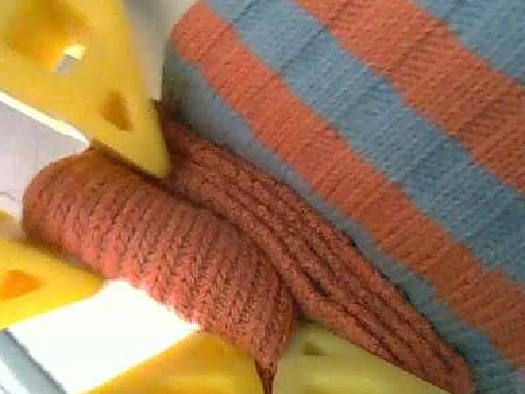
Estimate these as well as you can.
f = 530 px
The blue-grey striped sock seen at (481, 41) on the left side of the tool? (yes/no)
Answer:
no
